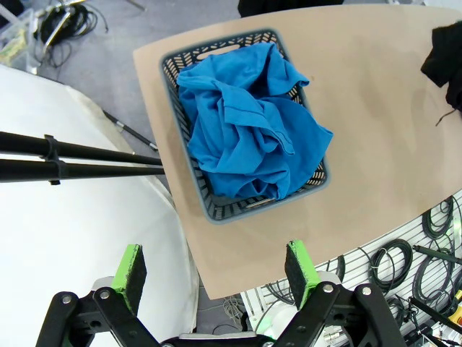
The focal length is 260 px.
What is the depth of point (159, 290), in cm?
85.4
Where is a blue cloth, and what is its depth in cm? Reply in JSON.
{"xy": [257, 144], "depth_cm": 38.1}
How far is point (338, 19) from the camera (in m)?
0.55
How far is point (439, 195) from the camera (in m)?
0.57
